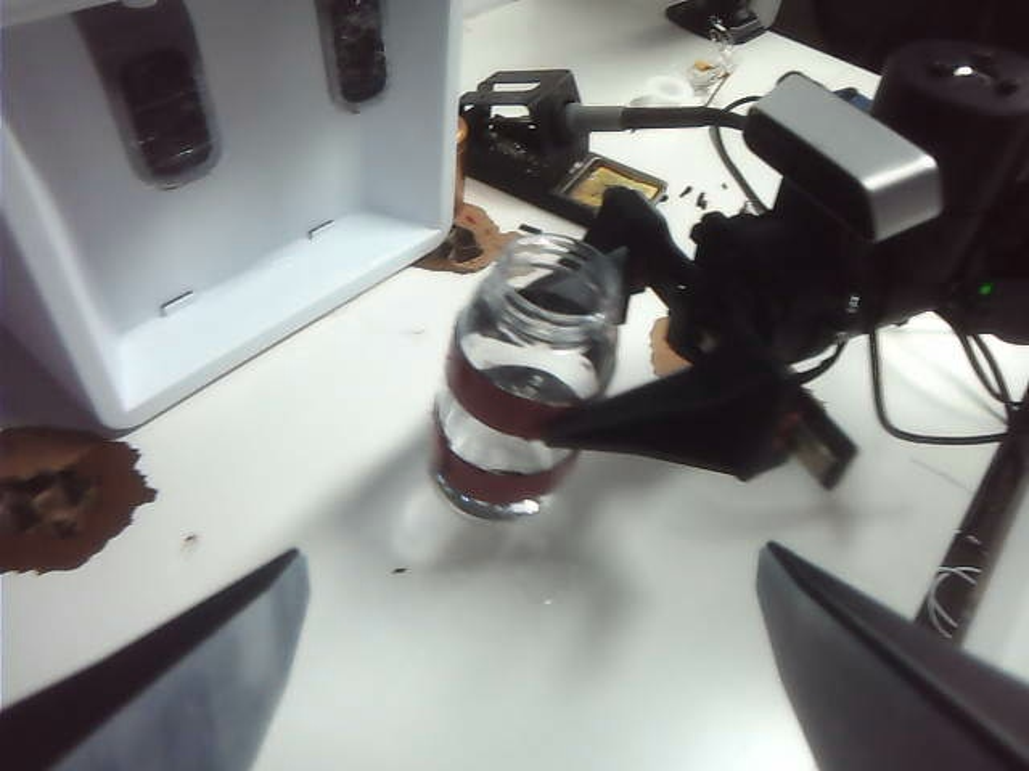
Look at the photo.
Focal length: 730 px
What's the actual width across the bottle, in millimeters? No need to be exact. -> Around 49 mm across.
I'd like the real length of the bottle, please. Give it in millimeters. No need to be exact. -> It measures roughly 112 mm.
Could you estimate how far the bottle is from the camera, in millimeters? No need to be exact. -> Depth: 232 mm.
